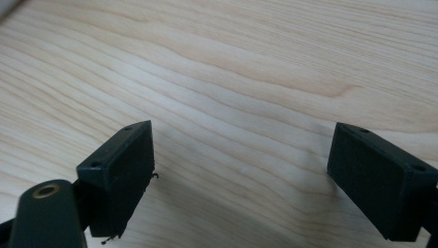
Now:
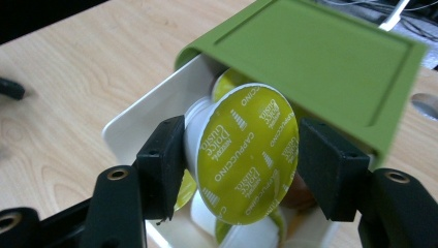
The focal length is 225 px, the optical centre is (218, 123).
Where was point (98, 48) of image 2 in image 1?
out of view
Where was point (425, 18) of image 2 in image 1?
out of view
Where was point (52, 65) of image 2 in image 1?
out of view
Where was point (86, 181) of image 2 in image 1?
out of view
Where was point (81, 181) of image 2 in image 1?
out of view
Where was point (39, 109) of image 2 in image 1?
out of view
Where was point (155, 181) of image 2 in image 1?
on the gripper
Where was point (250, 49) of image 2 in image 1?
out of view
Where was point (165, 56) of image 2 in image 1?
out of view
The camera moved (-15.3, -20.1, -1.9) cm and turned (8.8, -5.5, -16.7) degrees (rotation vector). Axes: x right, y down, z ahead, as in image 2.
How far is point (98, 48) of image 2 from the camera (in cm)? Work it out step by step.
Same point in image 1: out of view, so can't triangulate
Depth ≈ 35.6 cm
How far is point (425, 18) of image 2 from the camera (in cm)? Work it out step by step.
Same point in image 1: out of view, so can't triangulate
Depth ≈ 148.8 cm
